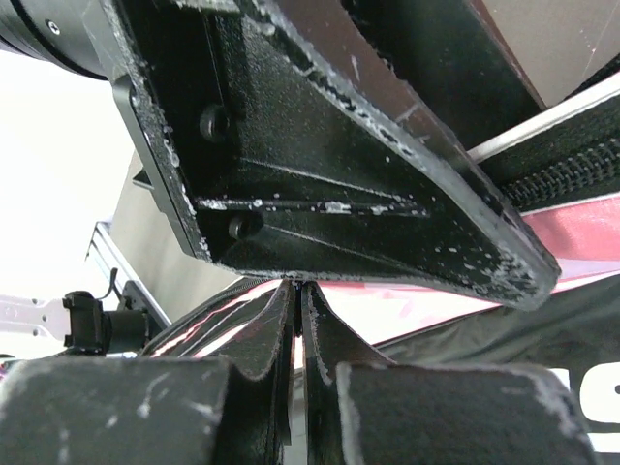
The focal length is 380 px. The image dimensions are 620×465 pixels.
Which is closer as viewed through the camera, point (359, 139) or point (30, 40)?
point (359, 139)

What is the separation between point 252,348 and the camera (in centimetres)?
8.2

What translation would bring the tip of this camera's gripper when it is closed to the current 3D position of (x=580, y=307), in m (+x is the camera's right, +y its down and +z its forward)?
(0.171, 0.024, 0.082)

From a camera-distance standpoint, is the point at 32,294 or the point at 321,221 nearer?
the point at 321,221

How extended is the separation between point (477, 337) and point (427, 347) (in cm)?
3.7

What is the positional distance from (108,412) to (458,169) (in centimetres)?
6.4

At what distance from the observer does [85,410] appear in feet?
0.10

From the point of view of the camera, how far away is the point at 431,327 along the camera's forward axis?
285mm

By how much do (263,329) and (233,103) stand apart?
5.3 cm

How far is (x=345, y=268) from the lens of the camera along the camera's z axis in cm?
9.6

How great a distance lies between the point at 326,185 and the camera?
0.08 meters

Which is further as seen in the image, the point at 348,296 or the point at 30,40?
the point at 348,296

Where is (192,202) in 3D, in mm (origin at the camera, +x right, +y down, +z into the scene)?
(-25, -7, 81)

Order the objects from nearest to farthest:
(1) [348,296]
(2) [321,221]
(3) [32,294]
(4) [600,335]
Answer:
(2) [321,221], (4) [600,335], (1) [348,296], (3) [32,294]

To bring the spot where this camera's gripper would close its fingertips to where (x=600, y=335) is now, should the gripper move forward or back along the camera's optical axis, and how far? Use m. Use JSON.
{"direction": "forward", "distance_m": 0.073}

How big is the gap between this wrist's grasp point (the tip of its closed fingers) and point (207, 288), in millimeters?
376

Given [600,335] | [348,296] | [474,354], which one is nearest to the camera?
[600,335]

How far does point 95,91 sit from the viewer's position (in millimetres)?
658

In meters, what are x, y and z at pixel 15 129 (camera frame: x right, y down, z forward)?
(-0.481, -0.174, 0.612)

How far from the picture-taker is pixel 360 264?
0.10m

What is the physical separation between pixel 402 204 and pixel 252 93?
1.44 inches

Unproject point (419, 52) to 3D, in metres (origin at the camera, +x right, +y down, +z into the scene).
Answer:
(0.032, -0.054, 0.111)

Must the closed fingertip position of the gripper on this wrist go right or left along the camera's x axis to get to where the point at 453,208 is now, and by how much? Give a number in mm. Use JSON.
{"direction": "right", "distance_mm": 32}

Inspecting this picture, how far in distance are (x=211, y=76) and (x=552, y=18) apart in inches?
11.79

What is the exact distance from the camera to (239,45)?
65 millimetres

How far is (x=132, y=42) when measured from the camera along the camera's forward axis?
57 millimetres

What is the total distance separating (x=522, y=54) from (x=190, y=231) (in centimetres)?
29.3
